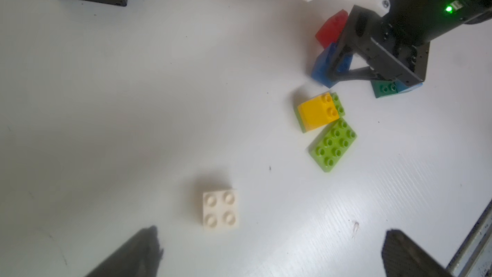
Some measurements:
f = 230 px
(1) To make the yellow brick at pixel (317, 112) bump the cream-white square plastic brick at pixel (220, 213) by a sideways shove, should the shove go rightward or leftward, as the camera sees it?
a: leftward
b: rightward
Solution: a: leftward
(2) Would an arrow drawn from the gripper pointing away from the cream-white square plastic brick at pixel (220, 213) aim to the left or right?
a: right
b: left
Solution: a: right
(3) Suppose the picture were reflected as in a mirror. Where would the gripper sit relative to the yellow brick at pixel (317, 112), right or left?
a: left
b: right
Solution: b: right
